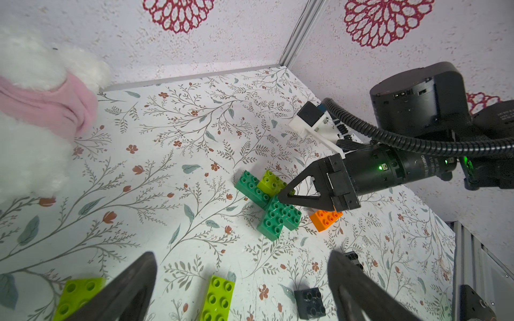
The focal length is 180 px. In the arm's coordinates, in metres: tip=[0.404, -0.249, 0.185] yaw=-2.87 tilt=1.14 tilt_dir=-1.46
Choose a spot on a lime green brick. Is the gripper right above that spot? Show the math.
Lime green brick: pixel (218, 298)
Going straight down, the gripper lands at: (197, 286)
Gap right in the picture ≈ 0.026 m
Gap up in the picture ≈ -0.012 m
Picture right, in the arm's axes = (cos(yaw), sin(yaw)) = (cos(-2.87), sin(-2.87)) = (-0.963, -0.268)
Picture up, in the arm's axes = (-sin(yaw), cos(yaw)) = (0.268, -0.963)
Move = gap right * picture right + gap up * picture up = 0.026 * (-0.963, -0.268) + (-0.012) * (0.268, -0.963) = (-0.028, 0.005) m
Target = tip + move = (0.404, -0.249) + (-0.028, 0.005) = (0.376, -0.244) m
Length of the move = sqrt((-0.028)^2 + 0.005^2) = 0.028 m
Lined up (within 0.02 m)? 0.028 >= 0.02, so no
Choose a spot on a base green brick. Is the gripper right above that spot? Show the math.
Base green brick: pixel (247, 183)
Going straight down, the gripper lands at: (197, 286)
Gap right in the picture ≈ 0.063 m
Gap up in the picture ≈ 0.144 m
Picture right, in the arm's axes = (cos(yaw), sin(yaw)) = (cos(-2.87), sin(-2.87)) = (-0.963, -0.268)
Picture up, in the arm's axes = (-sin(yaw), cos(yaw)) = (0.268, -0.963)
Move = gap right * picture right + gap up * picture up = 0.063 * (-0.963, -0.268) + 0.144 * (0.268, -0.963) = (-0.022, -0.156) m
Target = tip + move = (0.404, -0.249) + (-0.022, -0.156) = (0.382, -0.405) m
Length of the move = sqrt((-0.022)^2 + (-0.156)^2) = 0.158 m
Lined up (within 0.02 m)? 0.158 >= 0.02, so no
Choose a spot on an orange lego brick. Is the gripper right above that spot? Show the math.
Orange lego brick: pixel (324, 218)
Going straight down, the gripper lands at: (197, 286)
Gap right in the picture ≈ 0.221 m
Gap up in the picture ≈ 0.104 m
Picture right, in the arm's axes = (cos(yaw), sin(yaw)) = (cos(-2.87), sin(-2.87)) = (-0.963, -0.268)
Picture up, in the arm's axes = (-sin(yaw), cos(yaw)) = (0.268, -0.963)
Move = gap right * picture right + gap up * picture up = 0.221 * (-0.963, -0.268) + 0.104 * (0.268, -0.963) = (-0.185, -0.159) m
Target = tip + move = (0.404, -0.249) + (-0.185, -0.159) = (0.219, -0.408) m
Length of the move = sqrt((-0.185)^2 + (-0.159)^2) = 0.244 m
Lined up (within 0.02 m)? 0.244 >= 0.02, so no
